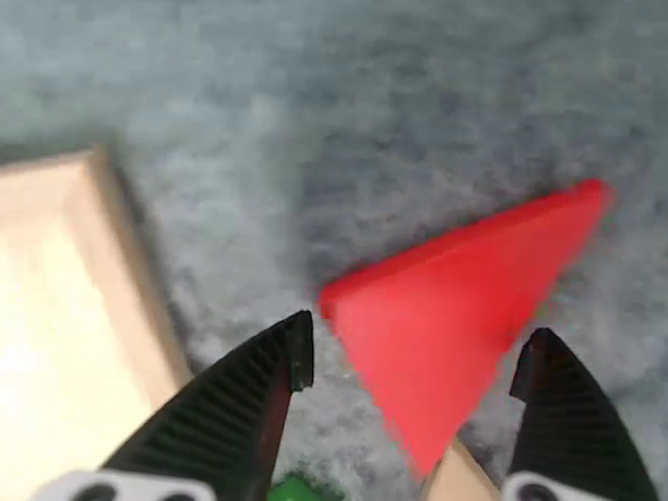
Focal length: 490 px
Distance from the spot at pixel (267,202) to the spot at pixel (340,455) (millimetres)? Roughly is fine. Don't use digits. eighty-four millimetres
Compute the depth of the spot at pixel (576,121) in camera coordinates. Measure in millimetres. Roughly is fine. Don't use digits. one hundred three millimetres
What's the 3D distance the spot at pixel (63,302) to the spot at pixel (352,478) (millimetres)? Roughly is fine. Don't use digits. ninety-eight millimetres
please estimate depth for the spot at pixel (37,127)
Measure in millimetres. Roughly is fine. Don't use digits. one hundred nine millimetres
